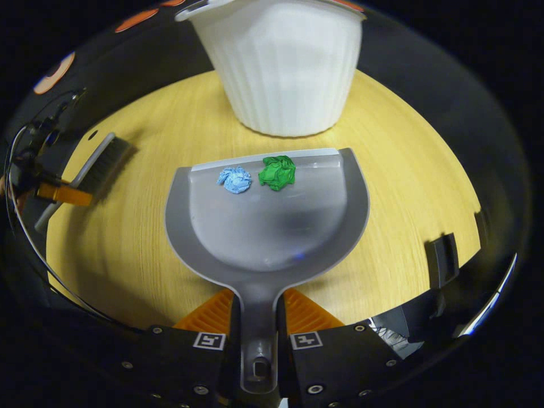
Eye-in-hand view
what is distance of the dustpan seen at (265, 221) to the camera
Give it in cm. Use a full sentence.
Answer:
Looking through the camera, the dustpan seen at (265, 221) is about 18.6 centimeters away.
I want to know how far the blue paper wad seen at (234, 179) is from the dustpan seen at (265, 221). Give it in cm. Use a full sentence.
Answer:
A straight line from the blue paper wad seen at (234, 179) to the dustpan seen at (265, 221) would be 6.0 centimeters long.
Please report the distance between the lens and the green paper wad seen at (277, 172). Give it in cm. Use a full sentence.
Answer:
The camera sees the green paper wad seen at (277, 172) at a depth of 18.4 centimeters.
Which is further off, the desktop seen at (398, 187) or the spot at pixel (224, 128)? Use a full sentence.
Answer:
Of the desktop seen at (398, 187) and the spot at pixel (224, 128), the more distant from the viewpoint is the spot at pixel (224, 128).
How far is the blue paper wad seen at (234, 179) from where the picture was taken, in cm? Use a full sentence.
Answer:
Relative to the camera, the blue paper wad seen at (234, 179) sits at a depth of 19.2 centimeters.
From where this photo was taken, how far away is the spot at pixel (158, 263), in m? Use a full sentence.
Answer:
Relative to the camera, the spot at pixel (158, 263) sits at a depth of 0.180 meters.
